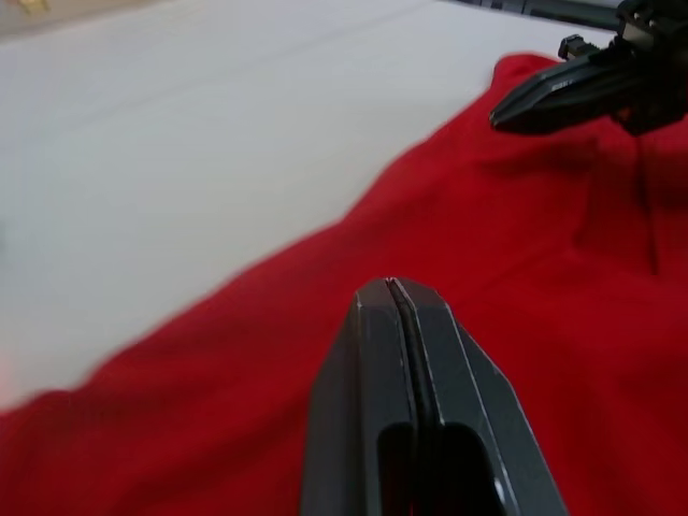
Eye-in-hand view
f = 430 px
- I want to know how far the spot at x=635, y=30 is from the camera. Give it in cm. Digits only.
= 19
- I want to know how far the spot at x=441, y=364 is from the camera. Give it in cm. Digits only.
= 6
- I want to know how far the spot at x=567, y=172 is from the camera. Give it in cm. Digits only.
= 21
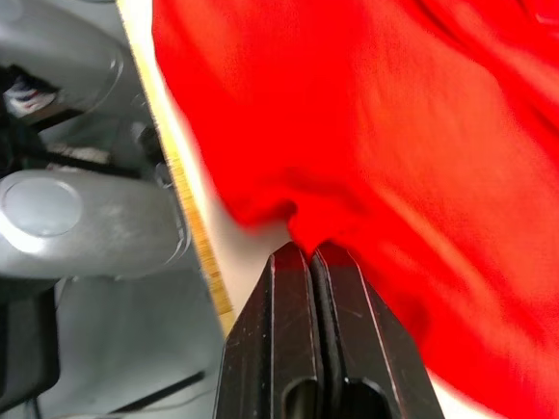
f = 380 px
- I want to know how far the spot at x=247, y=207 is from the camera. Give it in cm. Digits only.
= 11
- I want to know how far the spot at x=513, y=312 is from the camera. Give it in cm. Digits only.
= 9
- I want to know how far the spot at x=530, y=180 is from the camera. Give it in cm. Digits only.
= 10
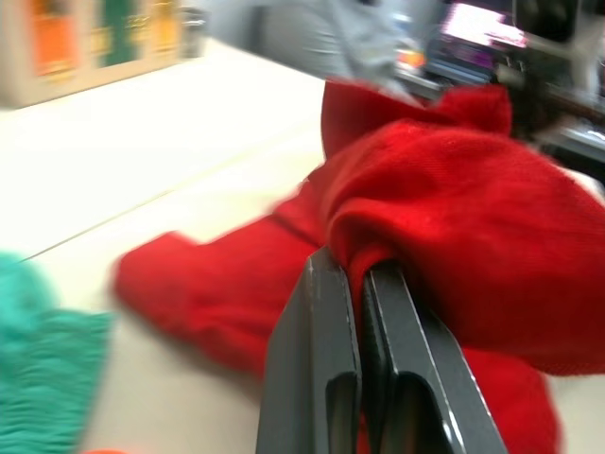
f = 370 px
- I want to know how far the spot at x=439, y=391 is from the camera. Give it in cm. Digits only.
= 6
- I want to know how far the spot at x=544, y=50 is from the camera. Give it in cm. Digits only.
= 21
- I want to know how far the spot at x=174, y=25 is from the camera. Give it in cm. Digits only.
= 50
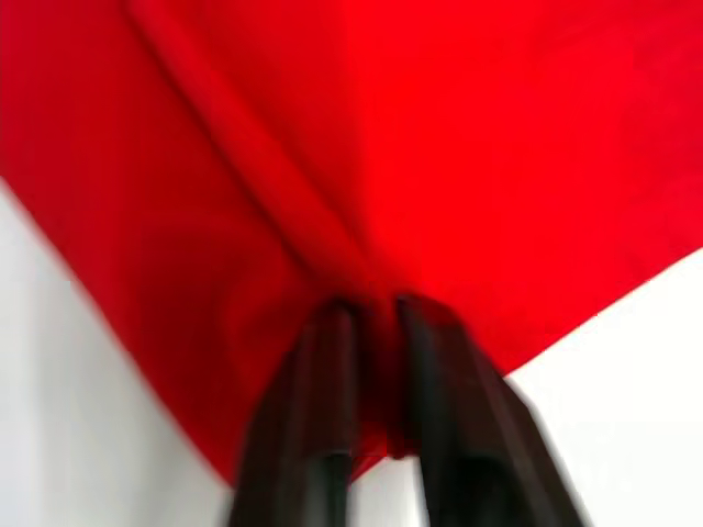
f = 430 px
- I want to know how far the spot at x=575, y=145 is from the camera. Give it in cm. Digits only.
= 11
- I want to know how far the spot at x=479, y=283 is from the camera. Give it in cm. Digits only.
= 10
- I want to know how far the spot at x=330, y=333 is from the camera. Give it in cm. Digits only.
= 7
